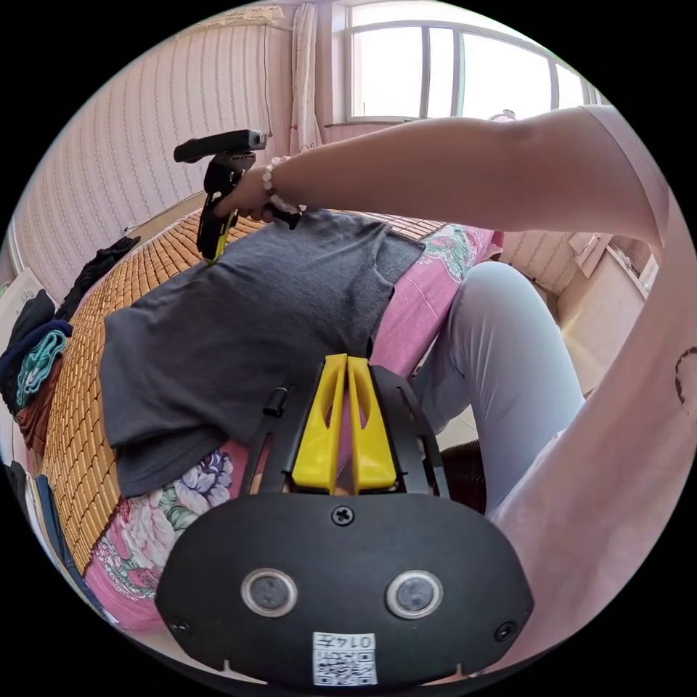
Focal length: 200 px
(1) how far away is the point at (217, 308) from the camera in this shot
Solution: 20.3 cm.
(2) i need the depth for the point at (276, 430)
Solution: 7.3 cm.
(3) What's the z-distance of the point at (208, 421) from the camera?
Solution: 13.3 cm.
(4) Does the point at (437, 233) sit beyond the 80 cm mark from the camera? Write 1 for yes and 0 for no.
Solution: 0
